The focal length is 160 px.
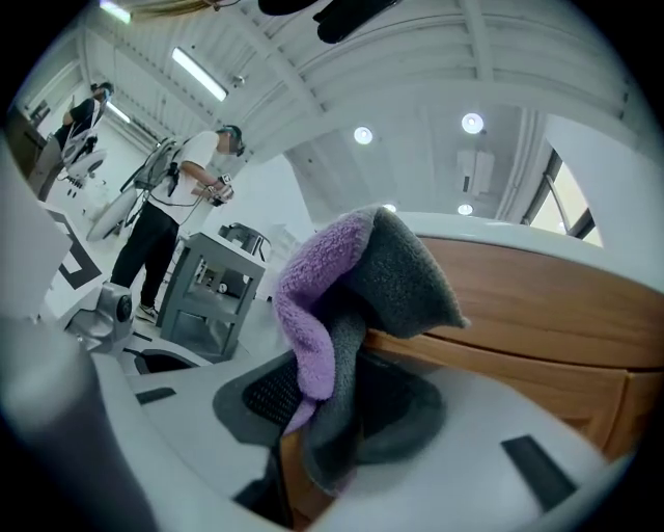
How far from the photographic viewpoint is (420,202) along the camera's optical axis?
183.37 inches

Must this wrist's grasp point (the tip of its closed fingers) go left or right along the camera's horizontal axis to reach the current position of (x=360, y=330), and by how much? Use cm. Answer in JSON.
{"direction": "right", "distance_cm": 2.4}

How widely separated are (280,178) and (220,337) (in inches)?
148.46

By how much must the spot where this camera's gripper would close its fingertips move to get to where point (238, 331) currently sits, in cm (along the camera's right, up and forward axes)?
(-50.8, -29.3, 64.3)

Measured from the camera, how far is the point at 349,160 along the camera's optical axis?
4355mm

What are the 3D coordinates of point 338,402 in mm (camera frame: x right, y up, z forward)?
(4, -74, 71)

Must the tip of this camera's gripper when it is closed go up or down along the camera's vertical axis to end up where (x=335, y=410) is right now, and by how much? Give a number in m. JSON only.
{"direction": "down", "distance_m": 0.025}

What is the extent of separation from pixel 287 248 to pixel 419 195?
4.479 meters

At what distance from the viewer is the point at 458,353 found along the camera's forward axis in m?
0.072

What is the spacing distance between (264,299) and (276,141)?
322.8 cm

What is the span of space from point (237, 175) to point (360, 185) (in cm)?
410.3

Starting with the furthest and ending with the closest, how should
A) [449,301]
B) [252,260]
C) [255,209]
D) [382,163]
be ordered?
[382,163], [255,209], [252,260], [449,301]

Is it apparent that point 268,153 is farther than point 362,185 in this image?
No

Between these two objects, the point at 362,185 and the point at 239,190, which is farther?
the point at 362,185

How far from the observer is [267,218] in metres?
3.347

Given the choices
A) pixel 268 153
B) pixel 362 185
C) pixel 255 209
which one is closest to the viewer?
pixel 268 153

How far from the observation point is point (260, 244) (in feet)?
7.579

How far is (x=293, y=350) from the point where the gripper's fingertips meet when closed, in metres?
0.030

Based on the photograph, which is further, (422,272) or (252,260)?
(252,260)

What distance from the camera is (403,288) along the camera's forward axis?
7.3cm

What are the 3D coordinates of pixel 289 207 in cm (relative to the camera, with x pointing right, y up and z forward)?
(-112.7, 165.2, 395.5)

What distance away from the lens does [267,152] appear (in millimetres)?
2298

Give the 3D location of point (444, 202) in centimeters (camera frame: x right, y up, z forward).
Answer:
(364.6, 216.5, 420.3)

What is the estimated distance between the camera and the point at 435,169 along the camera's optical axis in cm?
346.0

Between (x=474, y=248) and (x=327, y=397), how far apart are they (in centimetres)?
13.4

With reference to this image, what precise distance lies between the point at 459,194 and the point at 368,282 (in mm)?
5701

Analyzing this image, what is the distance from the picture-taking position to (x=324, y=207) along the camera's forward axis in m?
6.391
